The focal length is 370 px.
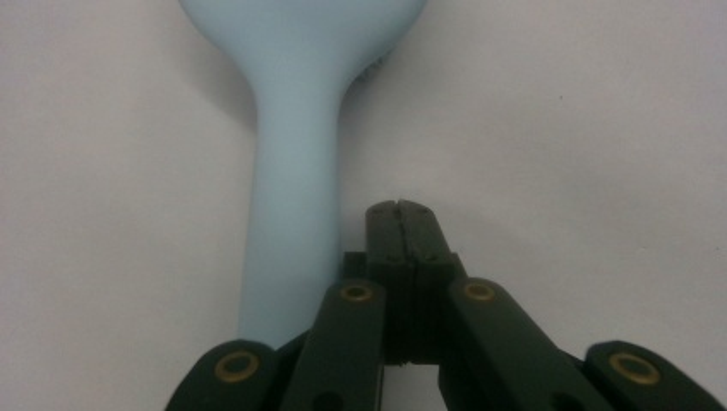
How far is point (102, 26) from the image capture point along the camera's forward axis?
0.418 ft

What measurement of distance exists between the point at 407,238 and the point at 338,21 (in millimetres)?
56

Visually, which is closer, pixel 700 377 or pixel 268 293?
pixel 268 293

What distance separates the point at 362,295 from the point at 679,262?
110 millimetres

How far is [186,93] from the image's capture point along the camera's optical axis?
0.12 meters

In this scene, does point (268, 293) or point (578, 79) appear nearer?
point (268, 293)

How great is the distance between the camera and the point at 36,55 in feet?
0.41

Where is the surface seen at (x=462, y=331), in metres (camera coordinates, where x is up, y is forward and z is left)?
(-0.021, 0.063, -0.017)

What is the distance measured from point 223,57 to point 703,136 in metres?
0.17

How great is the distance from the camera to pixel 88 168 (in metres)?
0.12

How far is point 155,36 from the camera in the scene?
128mm

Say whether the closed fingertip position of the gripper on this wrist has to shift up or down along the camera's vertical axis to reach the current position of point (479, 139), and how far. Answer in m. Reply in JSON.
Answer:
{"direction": "up", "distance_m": 0.028}

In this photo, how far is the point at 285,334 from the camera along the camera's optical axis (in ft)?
0.25

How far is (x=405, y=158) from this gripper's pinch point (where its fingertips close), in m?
0.02

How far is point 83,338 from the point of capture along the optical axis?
0.361 feet

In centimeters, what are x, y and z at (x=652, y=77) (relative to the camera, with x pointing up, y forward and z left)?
(4.4, 12.7, -10.0)

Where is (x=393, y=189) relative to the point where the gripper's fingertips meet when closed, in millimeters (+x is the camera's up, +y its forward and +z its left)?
(12, 8, -1)

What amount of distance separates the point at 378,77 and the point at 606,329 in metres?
0.11

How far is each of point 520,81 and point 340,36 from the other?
68 millimetres

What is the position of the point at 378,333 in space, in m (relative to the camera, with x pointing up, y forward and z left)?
(-0.020, 0.059, -0.002)

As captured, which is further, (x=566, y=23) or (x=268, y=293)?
(x=566, y=23)

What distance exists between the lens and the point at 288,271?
0.260 feet

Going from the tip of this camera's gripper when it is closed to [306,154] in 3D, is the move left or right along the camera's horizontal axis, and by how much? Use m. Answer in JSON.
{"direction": "left", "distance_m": 0.023}

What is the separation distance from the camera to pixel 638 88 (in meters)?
0.13

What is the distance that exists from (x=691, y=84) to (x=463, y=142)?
8.3 cm
